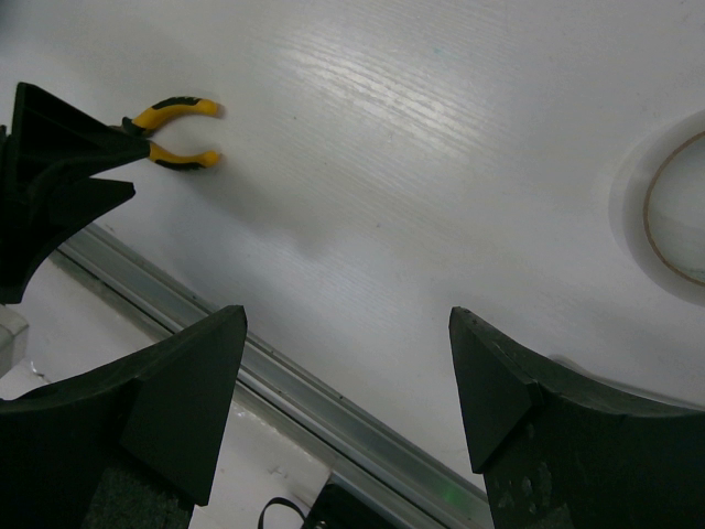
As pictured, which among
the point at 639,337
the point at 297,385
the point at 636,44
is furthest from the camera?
the point at 297,385

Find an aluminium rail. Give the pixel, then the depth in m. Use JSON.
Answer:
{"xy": [277, 375], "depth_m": 0.368}

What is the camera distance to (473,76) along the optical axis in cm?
26.7

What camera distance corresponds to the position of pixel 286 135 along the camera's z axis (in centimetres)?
32.2

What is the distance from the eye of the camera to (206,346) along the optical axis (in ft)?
0.372

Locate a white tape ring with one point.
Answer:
(678, 209)

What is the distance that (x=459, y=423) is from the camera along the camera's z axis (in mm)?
313

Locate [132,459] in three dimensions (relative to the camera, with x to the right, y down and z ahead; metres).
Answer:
(-0.042, 0.036, 0.078)

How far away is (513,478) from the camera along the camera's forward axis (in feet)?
0.281

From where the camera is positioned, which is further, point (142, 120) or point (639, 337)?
point (142, 120)

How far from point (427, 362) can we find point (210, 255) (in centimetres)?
20.1

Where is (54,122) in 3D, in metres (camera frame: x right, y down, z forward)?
(-0.184, -0.083, 0.255)

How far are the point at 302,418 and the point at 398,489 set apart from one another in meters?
0.097

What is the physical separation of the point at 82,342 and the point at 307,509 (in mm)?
288

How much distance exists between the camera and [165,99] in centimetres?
34.6

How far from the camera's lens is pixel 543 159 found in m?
0.261

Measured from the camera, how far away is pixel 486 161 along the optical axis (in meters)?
0.274

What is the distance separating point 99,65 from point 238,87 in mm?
150

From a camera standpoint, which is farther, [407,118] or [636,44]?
[407,118]
